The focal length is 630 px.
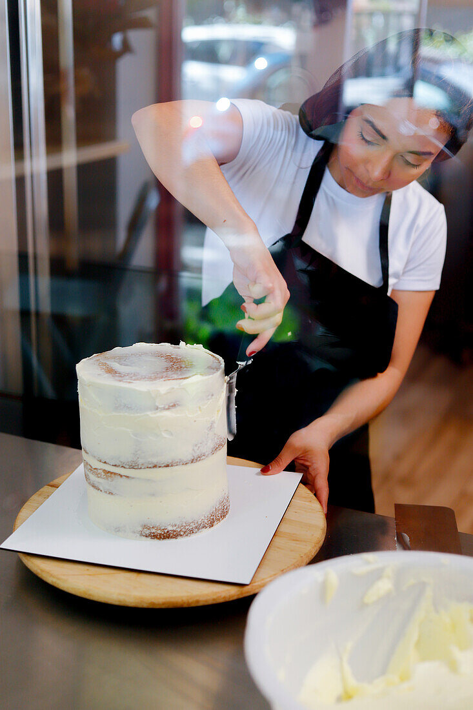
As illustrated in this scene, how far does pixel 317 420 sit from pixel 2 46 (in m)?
0.92

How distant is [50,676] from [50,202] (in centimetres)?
90

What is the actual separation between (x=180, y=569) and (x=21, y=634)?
17 centimetres

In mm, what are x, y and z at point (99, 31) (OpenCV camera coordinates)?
(-233, -548, 1074)

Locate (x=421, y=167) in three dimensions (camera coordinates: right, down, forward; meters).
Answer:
(0.24, -0.24, 0.81)

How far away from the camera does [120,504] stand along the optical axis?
2.32 feet

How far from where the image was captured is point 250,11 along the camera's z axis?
0.87 meters

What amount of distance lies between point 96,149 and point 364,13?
517 millimetres

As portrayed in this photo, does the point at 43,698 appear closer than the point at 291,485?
Yes

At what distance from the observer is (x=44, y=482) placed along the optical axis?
94cm

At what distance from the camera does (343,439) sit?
37.8 inches

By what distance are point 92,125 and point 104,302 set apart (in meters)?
0.31

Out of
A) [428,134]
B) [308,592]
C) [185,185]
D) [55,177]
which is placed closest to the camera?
[308,592]

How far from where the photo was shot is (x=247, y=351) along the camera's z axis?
95 centimetres

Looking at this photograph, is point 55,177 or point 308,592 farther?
point 55,177

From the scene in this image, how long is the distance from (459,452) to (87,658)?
1.77 ft

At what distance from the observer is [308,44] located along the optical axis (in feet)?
2.75

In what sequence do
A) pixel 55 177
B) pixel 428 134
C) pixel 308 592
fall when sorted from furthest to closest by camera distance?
pixel 55 177, pixel 428 134, pixel 308 592

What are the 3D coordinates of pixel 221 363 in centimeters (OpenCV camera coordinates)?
(-2, 1, 76)

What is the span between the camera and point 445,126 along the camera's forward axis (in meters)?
0.79

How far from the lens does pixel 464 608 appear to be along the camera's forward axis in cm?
53

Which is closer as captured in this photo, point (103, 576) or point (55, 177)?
point (103, 576)

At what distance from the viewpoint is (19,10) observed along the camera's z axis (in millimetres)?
1160
